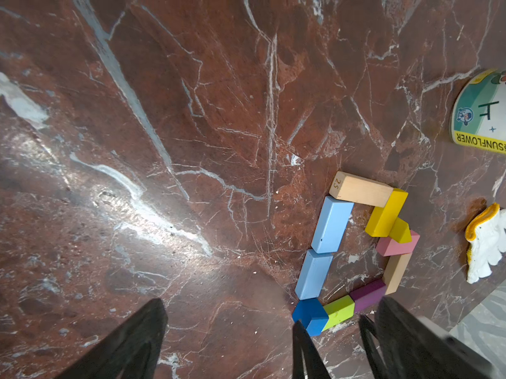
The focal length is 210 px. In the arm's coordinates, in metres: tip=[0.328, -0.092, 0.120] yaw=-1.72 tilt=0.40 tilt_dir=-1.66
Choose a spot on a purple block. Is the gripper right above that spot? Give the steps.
Purple block: pixel (366, 296)
Spot straight below the gripper: (222, 197)
Error right in the image ~ 0.189 m
Error up in the image ~ -0.188 m
Image right, in the arm's axes = (cos(yaw), sin(yaw)) = (cos(-1.72), sin(-1.72)) = (-0.149, -0.989)
Image up, in the arm's axes = (-sin(yaw), cos(yaw)) = (0.989, -0.149)
Move = error right * image right + error up * image up = 0.189 * (-0.149, -0.989) + (-0.188) * (0.989, -0.149) = (-0.214, -0.159) m
New position = tip + move = (0.328, -0.092) + (-0.214, -0.159) = (0.114, -0.251) m
Distance to move = sqrt((-0.214)**2 + (-0.159)**2) = 0.267 m
Lined up (within 0.02 m)? 0.267 >= 0.02, so no
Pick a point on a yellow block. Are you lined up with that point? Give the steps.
Yellow block: pixel (385, 215)
Spot straight below the gripper: (222, 197)
Error right in the image ~ 0.186 m
Error up in the image ~ -0.053 m
Image right, in the arm's axes = (cos(yaw), sin(yaw)) = (cos(-1.72), sin(-1.72)) = (-0.149, -0.989)
Image up, in the arm's axes = (-sin(yaw), cos(yaw)) = (0.989, -0.149)
Move = error right * image right + error up * image up = 0.186 * (-0.149, -0.989) + (-0.053) * (0.989, -0.149) = (-0.080, -0.176) m
New position = tip + move = (0.328, -0.092) + (-0.080, -0.176) = (0.248, -0.268) m
Distance to move = sqrt((-0.080)**2 + (-0.176)**2) = 0.193 m
Lined up (within 0.02 m)? 0.193 >= 0.02, so no
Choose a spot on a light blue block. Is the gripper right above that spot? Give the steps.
Light blue block: pixel (336, 209)
Spot straight below the gripper: (222, 197)
Error right in the image ~ 0.113 m
Error up in the image ~ -0.029 m
Image right, in the arm's axes = (cos(yaw), sin(yaw)) = (cos(-1.72), sin(-1.72)) = (-0.149, -0.989)
Image up, in the arm's axes = (-sin(yaw), cos(yaw)) = (0.989, -0.149)
Move = error right * image right + error up * image up = 0.113 * (-0.149, -0.989) + (-0.029) * (0.989, -0.149) = (-0.046, -0.107) m
New position = tip + move = (0.328, -0.092) + (-0.046, -0.107) = (0.282, -0.199) m
Distance to move = sqrt((-0.046)**2 + (-0.107)**2) = 0.116 m
Lined up (within 0.02 m)? 0.116 >= 0.02, so no
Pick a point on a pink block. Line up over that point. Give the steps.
Pink block: pixel (389, 248)
Spot straight below the gripper: (222, 197)
Error right in the image ~ 0.209 m
Error up in the image ~ -0.106 m
Image right, in the arm's axes = (cos(yaw), sin(yaw)) = (cos(-1.72), sin(-1.72)) = (-0.149, -0.989)
Image up, in the arm's axes = (-sin(yaw), cos(yaw)) = (0.989, -0.149)
Move = error right * image right + error up * image up = 0.209 * (-0.149, -0.989) + (-0.106) * (0.989, -0.149) = (-0.136, -0.191) m
New position = tip + move = (0.328, -0.092) + (-0.136, -0.191) = (0.192, -0.283) m
Distance to move = sqrt((-0.136)**2 + (-0.191)**2) = 0.234 m
Lined up before the move (within 0.02 m)? 0.234 >= 0.02, so no
